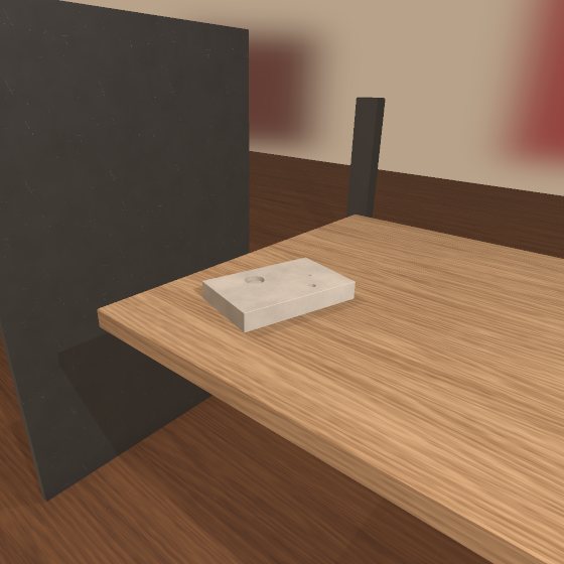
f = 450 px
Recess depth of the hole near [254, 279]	0.7 centimeters
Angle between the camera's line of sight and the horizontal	24°
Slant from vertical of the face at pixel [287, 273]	90°
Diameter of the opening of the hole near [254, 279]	2.8 centimeters
